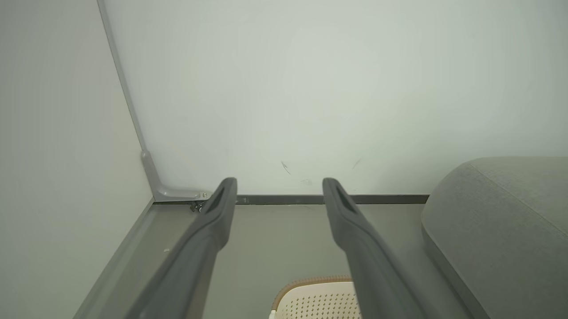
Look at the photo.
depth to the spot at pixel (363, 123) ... 74.0 cm
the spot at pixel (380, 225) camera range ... 81.7 cm
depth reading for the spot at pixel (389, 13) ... 57.4 cm
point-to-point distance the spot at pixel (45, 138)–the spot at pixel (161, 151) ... 36.9 cm
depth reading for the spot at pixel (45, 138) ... 40.2 cm
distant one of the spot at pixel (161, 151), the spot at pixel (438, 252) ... The spot at pixel (161, 151)
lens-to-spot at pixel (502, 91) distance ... 68.3 cm
